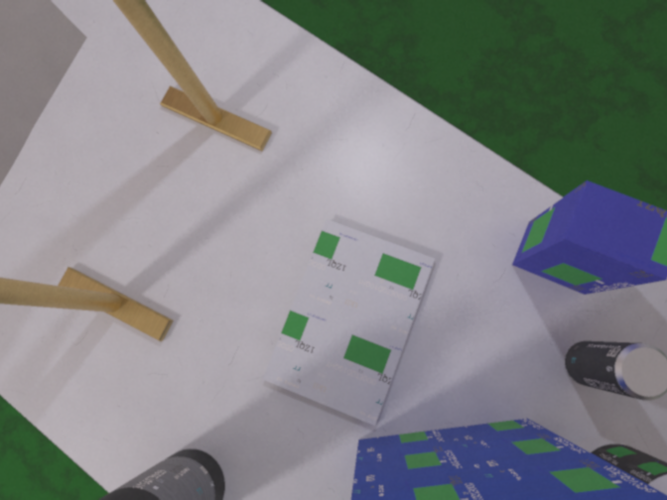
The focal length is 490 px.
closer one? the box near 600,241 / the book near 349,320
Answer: the box
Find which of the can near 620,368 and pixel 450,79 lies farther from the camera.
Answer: pixel 450,79
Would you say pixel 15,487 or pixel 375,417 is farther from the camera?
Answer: pixel 15,487
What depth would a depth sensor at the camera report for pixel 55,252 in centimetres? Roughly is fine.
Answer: roughly 67 centimetres
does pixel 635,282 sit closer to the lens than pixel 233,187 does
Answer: yes
